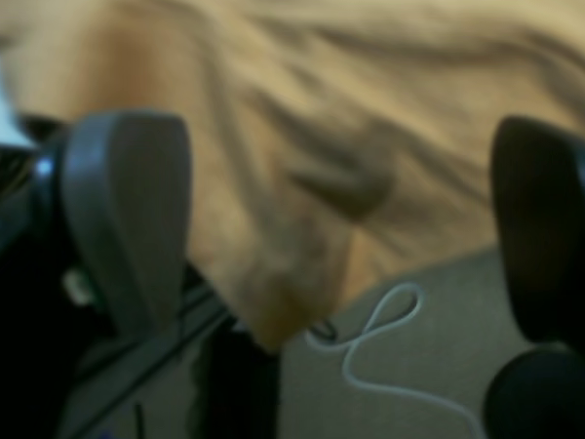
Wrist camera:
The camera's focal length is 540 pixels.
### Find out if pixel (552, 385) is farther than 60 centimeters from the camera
yep

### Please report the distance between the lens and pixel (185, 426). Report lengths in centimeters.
approx. 89 centimeters

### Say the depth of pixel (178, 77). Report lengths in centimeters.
approx. 15 centimeters

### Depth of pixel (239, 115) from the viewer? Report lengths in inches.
approx. 6 inches

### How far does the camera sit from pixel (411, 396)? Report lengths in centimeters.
approx. 87 centimeters

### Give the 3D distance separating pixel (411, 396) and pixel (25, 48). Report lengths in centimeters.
approx. 83 centimeters

